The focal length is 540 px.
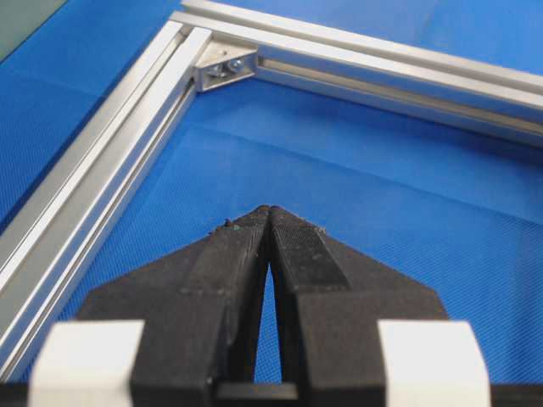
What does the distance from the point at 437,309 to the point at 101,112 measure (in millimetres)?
247

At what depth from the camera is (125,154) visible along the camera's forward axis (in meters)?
0.264

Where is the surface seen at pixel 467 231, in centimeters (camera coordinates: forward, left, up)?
(26.9, -10.3, -1.6)

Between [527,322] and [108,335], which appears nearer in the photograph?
[108,335]

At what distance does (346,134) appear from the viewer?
0.308 m

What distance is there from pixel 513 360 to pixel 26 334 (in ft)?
0.660

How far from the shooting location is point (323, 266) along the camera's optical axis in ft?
0.290

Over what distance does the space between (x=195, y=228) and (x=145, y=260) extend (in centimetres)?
2.9

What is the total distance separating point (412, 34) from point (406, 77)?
0.297 ft

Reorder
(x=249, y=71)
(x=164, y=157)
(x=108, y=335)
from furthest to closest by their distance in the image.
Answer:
(x=249, y=71) > (x=164, y=157) > (x=108, y=335)

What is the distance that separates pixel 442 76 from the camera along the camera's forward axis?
11.75 inches

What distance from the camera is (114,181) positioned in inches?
10.12

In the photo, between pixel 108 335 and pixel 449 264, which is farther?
pixel 449 264

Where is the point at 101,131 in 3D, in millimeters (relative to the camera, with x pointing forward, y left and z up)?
(274, 82, 35)

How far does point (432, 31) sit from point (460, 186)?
0.469 ft

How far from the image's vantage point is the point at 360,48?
319mm

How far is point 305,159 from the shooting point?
29.4 cm

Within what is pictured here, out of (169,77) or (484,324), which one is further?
(169,77)

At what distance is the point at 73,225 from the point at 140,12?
0.200 metres

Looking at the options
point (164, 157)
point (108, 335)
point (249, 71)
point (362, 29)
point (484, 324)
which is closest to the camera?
point (108, 335)

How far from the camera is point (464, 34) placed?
376 millimetres

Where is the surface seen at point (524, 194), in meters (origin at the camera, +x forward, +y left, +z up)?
(0.285, -0.139, 0.003)

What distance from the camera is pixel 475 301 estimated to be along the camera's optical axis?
24.4cm
